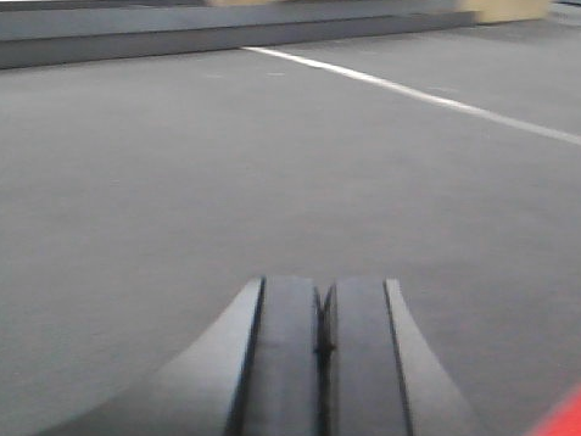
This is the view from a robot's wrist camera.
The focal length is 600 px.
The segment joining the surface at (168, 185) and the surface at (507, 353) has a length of 32.7 centimetres.
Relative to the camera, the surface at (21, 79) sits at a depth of 84.7 centimetres.
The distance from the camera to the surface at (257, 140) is 66.6 centimetres.
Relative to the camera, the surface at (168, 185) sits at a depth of 54.7 centimetres.
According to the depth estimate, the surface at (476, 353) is 34.4 centimetres from the camera.
